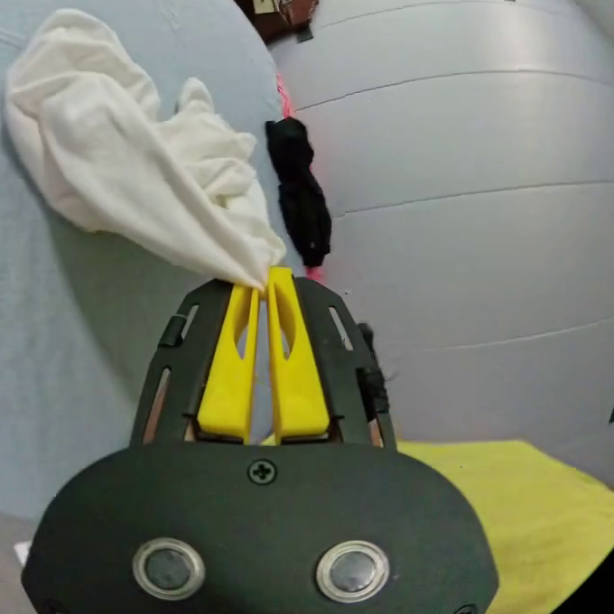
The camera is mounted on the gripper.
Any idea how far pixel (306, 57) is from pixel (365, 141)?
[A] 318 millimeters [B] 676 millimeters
B
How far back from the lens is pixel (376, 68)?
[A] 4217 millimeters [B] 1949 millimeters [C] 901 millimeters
C
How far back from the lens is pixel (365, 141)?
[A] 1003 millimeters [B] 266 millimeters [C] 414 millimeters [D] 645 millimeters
A
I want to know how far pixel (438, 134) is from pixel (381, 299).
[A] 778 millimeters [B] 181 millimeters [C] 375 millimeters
A
